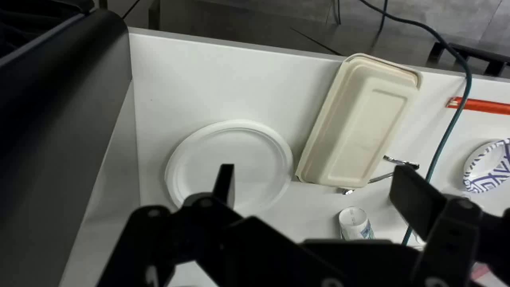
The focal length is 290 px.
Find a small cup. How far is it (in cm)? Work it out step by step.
Position in the image: (354, 219)
Edge pixels: (339, 225), (369, 222)
Apparent size = sqrt((369 - 339)**2 + (225 - 222)**2) = 30 px
Real size ~ 6.4 cm
Depth = focal length * real size / apparent size = 290 * 6.4 / 30 = 61.9 cm
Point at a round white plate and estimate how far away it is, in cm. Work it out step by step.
Position in the image: (243, 153)
Edge pixels: (170, 157), (290, 174)
Apparent size = sqrt((290 - 170)**2 + (174 - 157)**2) = 121 px
Real size ~ 21.9 cm
Depth = focal length * real size / apparent size = 290 * 21.9 / 121 = 52.5 cm
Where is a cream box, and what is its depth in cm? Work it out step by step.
Position in the image: (362, 126)
Edge pixels: (332, 186), (387, 60)
Apparent size = sqrt((387 - 332)**2 + (186 - 60)**2) = 137 px
Real size ~ 21.8 cm
Depth = focal length * real size / apparent size = 290 * 21.8 / 137 = 46.1 cm
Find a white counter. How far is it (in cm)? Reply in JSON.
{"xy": [223, 79], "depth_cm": 44.1}
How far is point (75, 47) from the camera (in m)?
0.236
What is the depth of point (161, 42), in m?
0.395
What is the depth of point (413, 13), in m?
1.387
